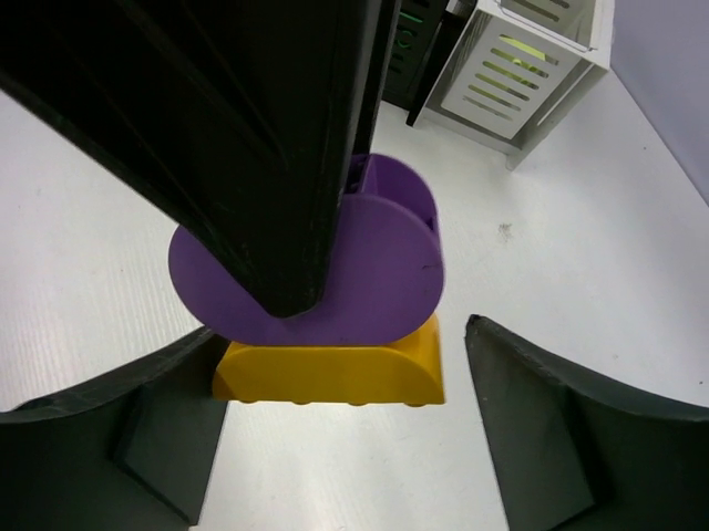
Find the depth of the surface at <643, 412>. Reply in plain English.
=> 0.065 m or so.
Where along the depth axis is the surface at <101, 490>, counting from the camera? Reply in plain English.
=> The camera is 0.070 m from the surface at <101, 490>.
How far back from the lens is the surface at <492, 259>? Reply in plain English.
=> Approximately 0.377 m.
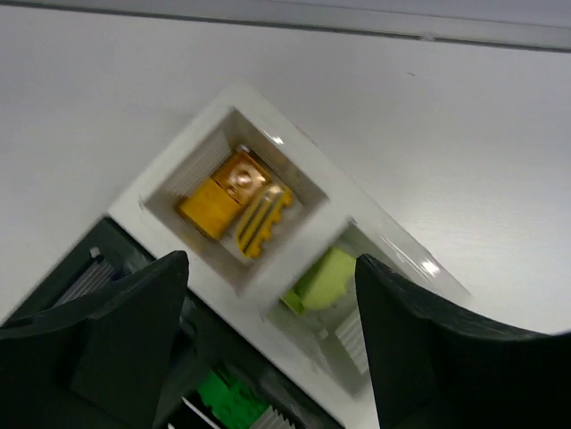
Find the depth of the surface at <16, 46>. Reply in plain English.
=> 0.308 m or so.
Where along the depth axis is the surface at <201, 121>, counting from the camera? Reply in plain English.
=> The camera is 0.190 m from the surface at <201, 121>.
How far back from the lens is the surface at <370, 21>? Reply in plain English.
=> Approximately 0.322 m.
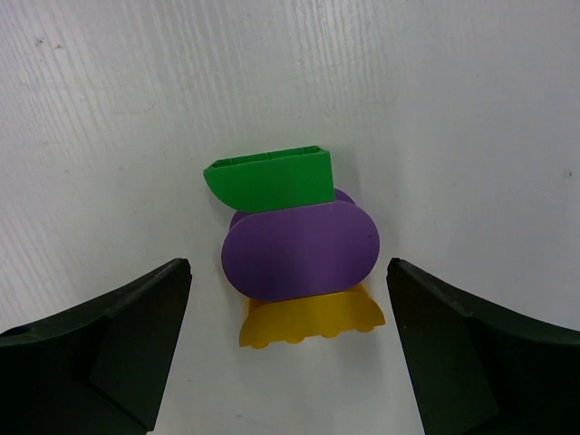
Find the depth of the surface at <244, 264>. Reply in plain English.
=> 0.139 m or so.
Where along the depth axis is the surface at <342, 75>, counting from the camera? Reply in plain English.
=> The camera is 0.153 m from the surface at <342, 75>.
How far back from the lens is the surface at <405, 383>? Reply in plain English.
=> Approximately 0.199 m.
